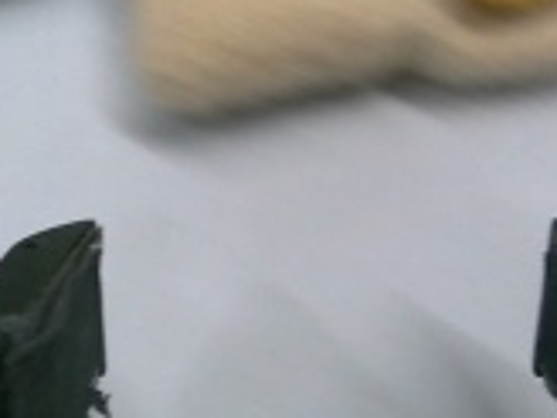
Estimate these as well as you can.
Q1. At what distance from the camera does the spot at x=395, y=412 appear?
A1. 4.7 inches

Q2. Checking: how far is the spot at x=429, y=321 from my camera right now?
A2. 5.0 inches

Q3. I'd like the distance from the camera to the spot at x=185, y=259.
A3. 5.3 inches

